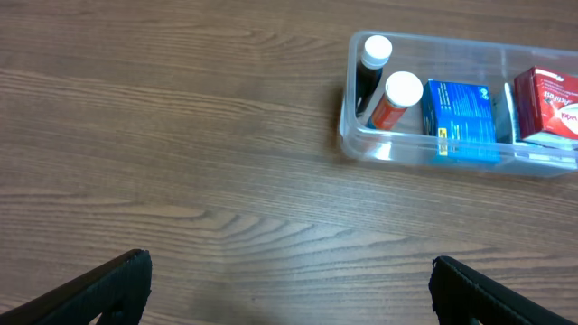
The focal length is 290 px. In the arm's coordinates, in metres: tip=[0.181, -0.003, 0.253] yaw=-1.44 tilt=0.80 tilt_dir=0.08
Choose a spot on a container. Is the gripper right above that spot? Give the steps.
Container: at (442, 59)
Spot straight below the gripper: (277, 266)
Error right in the picture ≈ 0.198 m
Error up in the picture ≈ 0.244 m
Picture right, in the arm's axes = (cos(yaw), sin(yaw)) = (cos(-1.44), sin(-1.44)) = (0.130, -0.991)
Picture up, in the arm's axes = (-sin(yaw), cos(yaw)) = (0.991, 0.130)
Move = error right * picture right + error up * picture up = 0.198 * (0.130, -0.991) + 0.244 * (0.991, 0.130) = (0.268, -0.164) m
Target = tip + move = (0.181, -0.003) + (0.268, -0.164) = (0.449, -0.167) m
Length of the move = sqrt(0.268^2 + (-0.164)^2) = 0.314 m
Lined up (within 0.02 m)? 0.314 >= 0.02, so no
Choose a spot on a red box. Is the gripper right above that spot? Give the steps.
Red box: at (545, 87)
Spot straight below the gripper: (277, 266)
Error right in the picture ≈ 0.308 m
Error up in the picture ≈ 0.202 m
Picture right, in the arm's axes = (cos(yaw), sin(yaw)) = (cos(-1.44), sin(-1.44)) = (0.130, -0.991)
Picture up, in the arm's axes = (-sin(yaw), cos(yaw)) = (0.991, 0.130)
Move = error right * picture right + error up * picture up = 0.308 * (0.130, -0.991) + 0.202 * (0.991, 0.130) = (0.240, -0.279) m
Target = tip + move = (0.181, -0.003) + (0.240, -0.279) = (0.421, -0.282) m
Length of the move = sqrt(0.240^2 + (-0.279)^2) = 0.368 m
Lined up (within 0.02 m)? 0.368 >= 0.02, so no
